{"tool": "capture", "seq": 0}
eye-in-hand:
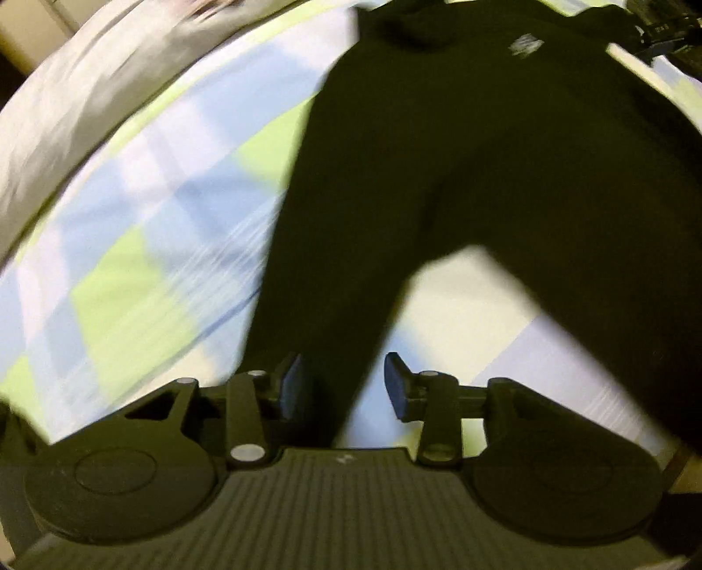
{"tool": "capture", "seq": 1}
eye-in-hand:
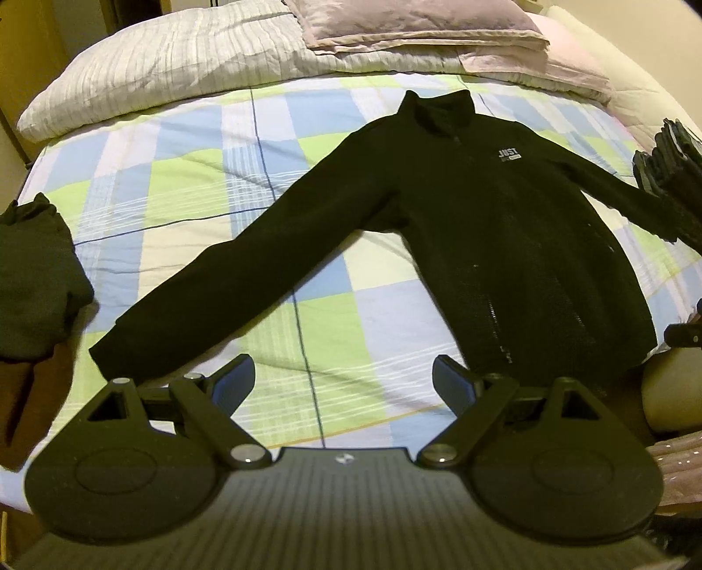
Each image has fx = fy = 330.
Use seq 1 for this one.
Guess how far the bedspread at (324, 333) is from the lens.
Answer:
Around 38.6 cm
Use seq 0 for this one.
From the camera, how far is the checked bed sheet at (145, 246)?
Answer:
Around 30.2 cm
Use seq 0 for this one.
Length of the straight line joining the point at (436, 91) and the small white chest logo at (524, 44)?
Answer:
Around 19.7 cm
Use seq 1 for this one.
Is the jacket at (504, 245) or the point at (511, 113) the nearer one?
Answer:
The jacket at (504, 245)
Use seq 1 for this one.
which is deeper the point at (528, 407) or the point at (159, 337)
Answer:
The point at (159, 337)
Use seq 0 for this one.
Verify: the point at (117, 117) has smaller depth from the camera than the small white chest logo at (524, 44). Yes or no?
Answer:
No
